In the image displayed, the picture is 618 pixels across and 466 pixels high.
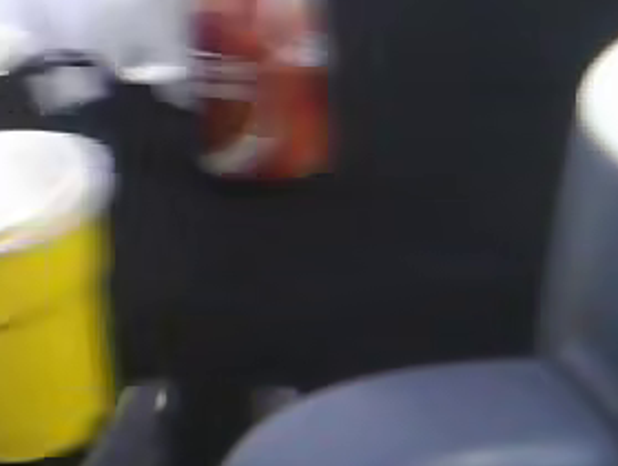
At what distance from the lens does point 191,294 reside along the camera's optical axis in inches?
15.98

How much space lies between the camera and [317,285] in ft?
1.324

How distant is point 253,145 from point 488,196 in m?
0.100

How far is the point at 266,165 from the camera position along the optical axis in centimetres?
47.4

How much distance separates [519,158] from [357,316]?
138 millimetres

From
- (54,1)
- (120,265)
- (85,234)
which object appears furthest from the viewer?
(54,1)

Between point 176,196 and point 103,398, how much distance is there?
15.5 centimetres

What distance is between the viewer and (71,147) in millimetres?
331

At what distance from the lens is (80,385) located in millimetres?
329

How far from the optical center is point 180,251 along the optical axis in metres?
0.436

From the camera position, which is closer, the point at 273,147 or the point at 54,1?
the point at 273,147

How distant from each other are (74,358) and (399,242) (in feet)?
0.494

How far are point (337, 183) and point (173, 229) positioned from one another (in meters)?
0.076

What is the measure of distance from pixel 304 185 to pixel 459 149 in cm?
7.3

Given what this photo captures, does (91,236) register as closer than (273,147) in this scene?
Yes

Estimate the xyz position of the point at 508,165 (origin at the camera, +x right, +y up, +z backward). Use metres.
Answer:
(0.084, 0.029, -0.478)

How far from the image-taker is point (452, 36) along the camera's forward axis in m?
0.635

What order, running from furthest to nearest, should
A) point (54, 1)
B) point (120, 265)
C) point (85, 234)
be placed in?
point (54, 1), point (120, 265), point (85, 234)

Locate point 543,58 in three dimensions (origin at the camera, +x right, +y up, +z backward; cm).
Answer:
(12.3, 9.2, -58.9)

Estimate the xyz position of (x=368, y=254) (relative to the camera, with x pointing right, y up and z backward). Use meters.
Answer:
(0.023, -0.008, -0.422)

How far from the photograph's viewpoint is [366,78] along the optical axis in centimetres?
58.7

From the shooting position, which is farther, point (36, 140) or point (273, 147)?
point (273, 147)

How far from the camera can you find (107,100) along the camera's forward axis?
1.945ft
